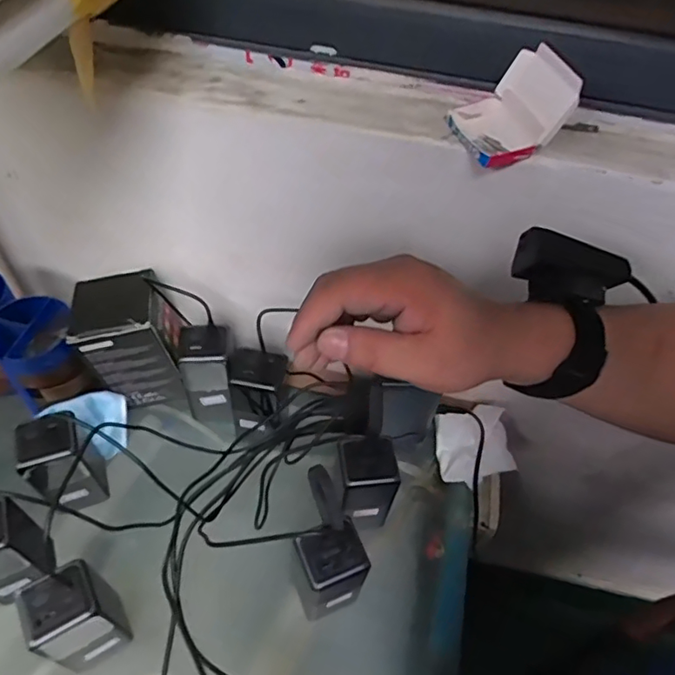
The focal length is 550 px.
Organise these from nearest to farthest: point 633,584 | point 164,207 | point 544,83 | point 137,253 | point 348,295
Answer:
point 348,295 → point 544,83 → point 164,207 → point 137,253 → point 633,584

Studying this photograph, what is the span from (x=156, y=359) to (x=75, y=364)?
0.09 m

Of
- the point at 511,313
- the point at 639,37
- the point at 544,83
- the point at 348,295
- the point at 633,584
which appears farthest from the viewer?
the point at 633,584

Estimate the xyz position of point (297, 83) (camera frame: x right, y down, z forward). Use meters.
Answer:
(-0.034, -0.217, 0.470)

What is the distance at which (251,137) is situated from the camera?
0.48 meters

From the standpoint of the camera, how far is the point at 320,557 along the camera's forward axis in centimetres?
45.0

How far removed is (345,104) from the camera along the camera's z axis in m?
0.46

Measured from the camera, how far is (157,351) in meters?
0.58

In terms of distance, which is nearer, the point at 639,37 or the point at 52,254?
the point at 639,37

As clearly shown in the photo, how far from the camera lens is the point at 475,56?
48.4cm

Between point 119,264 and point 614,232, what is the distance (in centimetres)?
52.8

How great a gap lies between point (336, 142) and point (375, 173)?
0.137 feet

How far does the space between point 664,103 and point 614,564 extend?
847 mm

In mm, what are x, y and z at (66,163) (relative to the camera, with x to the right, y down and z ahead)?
(-269, -172, 544)

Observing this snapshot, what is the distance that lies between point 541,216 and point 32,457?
49.2cm

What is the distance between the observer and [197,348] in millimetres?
571

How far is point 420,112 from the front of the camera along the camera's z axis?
463 mm

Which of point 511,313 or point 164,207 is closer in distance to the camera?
point 511,313

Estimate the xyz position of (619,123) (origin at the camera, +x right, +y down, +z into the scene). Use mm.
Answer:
(235, -178, 458)

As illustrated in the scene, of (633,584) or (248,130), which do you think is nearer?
(248,130)

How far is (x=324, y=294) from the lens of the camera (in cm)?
30.1

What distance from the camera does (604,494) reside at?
32.88 inches

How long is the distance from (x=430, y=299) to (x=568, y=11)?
1.136ft
